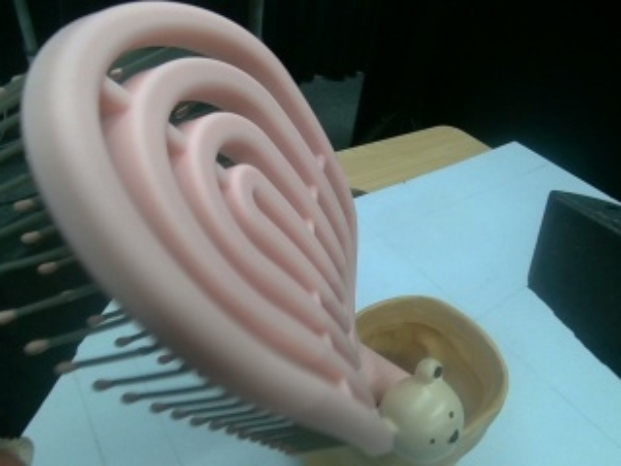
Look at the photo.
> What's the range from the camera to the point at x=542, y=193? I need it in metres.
~0.446 m
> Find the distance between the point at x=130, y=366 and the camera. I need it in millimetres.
~237 mm
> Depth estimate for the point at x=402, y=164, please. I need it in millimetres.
~480 mm
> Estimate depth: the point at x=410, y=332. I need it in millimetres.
~214 mm
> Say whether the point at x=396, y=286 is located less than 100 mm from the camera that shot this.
no
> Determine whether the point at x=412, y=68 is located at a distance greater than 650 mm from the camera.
yes
